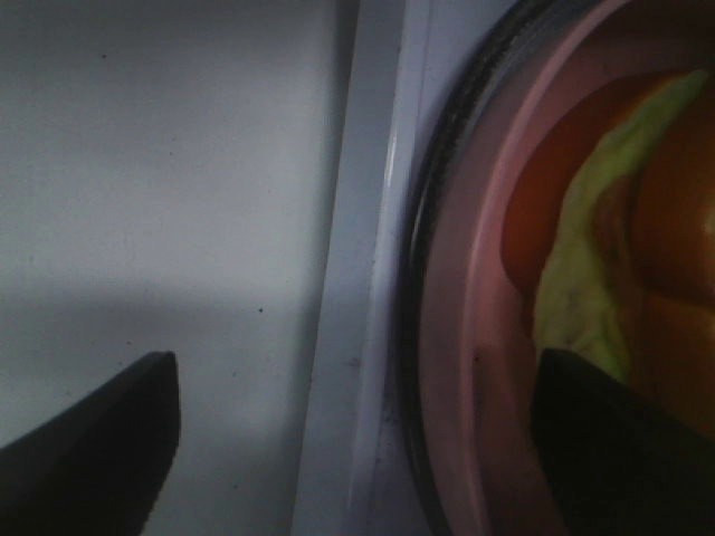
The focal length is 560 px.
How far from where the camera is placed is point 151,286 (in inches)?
6.61

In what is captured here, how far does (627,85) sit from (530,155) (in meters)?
0.034

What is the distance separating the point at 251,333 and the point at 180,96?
0.257 feet

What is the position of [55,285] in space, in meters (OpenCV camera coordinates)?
(-0.084, 0.011, 0.156)

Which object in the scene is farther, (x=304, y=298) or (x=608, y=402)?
(x=304, y=298)

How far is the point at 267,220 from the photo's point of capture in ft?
0.613

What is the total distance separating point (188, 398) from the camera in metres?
0.174

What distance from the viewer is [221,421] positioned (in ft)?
0.589

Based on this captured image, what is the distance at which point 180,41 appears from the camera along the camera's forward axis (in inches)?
6.76

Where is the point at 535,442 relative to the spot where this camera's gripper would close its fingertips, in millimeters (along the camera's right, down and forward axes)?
(38, 11, 1)

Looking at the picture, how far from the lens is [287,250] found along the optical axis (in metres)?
0.191

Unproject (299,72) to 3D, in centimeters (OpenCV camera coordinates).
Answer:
(-2.0, -5.9, 19.1)

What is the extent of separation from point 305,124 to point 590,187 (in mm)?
94

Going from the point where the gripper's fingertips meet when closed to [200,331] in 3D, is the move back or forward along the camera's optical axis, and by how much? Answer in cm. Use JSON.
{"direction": "forward", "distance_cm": 5.5}

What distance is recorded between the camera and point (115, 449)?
0.089 meters

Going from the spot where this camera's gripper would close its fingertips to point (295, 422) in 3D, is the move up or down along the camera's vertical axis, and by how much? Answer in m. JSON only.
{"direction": "down", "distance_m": 0.030}

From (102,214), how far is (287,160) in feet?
0.199

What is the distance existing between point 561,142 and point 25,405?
165 mm

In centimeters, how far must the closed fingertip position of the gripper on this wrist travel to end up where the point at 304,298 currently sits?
7.8

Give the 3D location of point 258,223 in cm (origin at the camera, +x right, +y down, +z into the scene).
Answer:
(-3.3, -0.7, 18.5)

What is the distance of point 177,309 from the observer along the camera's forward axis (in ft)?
0.564

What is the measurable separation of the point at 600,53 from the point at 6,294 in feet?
0.580

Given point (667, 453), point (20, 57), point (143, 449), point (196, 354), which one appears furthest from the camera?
point (196, 354)

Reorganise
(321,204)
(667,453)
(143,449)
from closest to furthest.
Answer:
(667,453) → (143,449) → (321,204)

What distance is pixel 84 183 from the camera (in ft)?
0.525

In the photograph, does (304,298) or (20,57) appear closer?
(20,57)
